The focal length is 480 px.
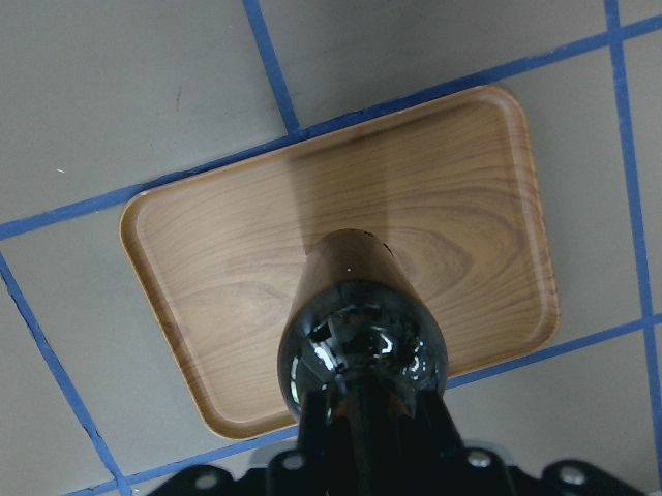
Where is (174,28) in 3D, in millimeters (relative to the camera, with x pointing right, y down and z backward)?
(-108, -147, -320)

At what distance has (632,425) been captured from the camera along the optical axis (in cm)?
45.1

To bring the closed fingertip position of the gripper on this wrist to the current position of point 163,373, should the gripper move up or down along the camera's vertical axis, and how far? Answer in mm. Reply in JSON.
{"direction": "down", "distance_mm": 46}

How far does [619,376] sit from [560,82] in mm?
269

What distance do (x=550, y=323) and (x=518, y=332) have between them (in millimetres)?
27

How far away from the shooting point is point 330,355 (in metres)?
0.180

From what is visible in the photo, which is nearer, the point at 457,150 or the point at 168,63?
the point at 168,63

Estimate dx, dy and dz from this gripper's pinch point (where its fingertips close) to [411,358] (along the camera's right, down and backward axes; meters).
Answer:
(0.017, -0.016, -0.023)

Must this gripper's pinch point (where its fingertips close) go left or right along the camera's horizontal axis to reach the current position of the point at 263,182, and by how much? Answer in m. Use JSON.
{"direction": "left", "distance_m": 0.065}

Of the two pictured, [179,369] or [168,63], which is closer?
[168,63]

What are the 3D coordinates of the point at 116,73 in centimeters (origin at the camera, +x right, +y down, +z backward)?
(-14.9, -11.8, -32.6)

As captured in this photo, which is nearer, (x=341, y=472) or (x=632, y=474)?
(x=341, y=472)

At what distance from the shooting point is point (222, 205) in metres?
0.357

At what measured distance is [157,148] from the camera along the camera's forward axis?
1.122 feet

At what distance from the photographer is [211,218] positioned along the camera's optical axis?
0.360 metres

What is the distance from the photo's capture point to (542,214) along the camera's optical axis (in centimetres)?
37.9

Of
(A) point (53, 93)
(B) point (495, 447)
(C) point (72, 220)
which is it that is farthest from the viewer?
(B) point (495, 447)

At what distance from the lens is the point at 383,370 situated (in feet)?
0.561

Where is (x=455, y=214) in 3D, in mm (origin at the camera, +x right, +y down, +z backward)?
(94, -25, -373)

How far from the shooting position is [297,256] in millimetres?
374

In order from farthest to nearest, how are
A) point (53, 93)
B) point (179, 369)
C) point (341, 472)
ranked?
1. point (179, 369)
2. point (53, 93)
3. point (341, 472)

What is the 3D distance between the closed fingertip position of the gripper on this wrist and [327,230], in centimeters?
22.1

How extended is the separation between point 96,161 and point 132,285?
97mm

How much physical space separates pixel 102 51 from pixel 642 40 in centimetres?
38.2

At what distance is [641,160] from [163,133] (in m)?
0.364

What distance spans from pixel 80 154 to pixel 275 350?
20.9cm

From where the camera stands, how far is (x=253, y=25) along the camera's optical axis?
12.75 inches
